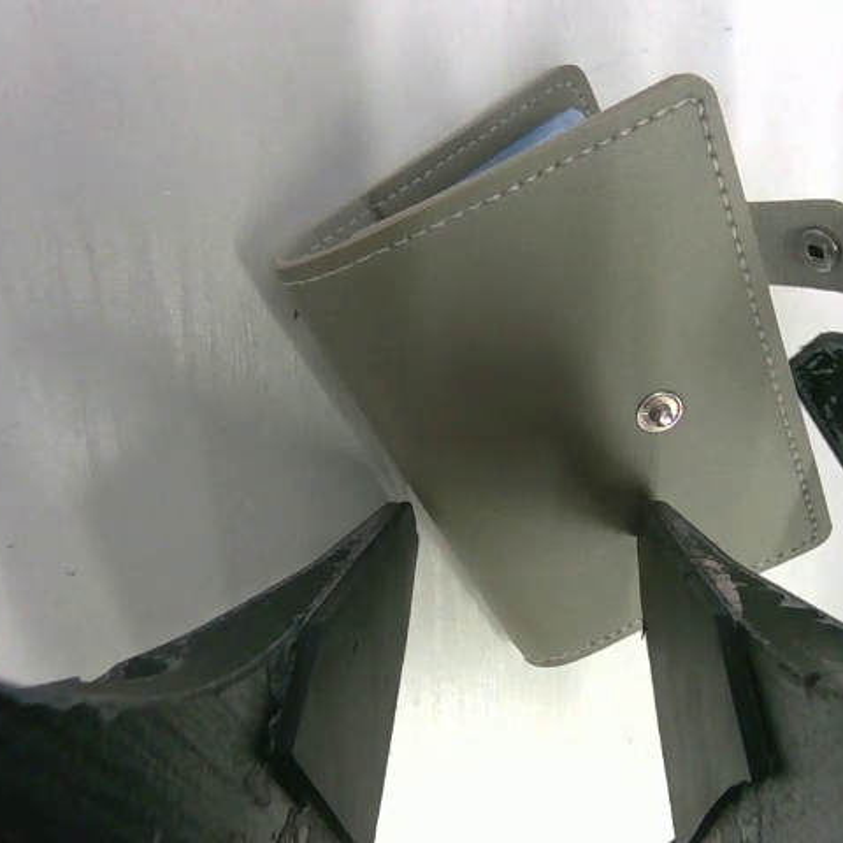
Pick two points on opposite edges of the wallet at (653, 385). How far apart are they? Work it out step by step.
Real size ≈ 10.8 cm
Edges: (481, 117), (770, 566)
Size in the image = √((770 − 481)² + (566 − 117)²) = 534 px
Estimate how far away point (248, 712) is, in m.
0.061
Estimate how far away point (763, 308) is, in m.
0.131
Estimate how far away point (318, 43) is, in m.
0.126
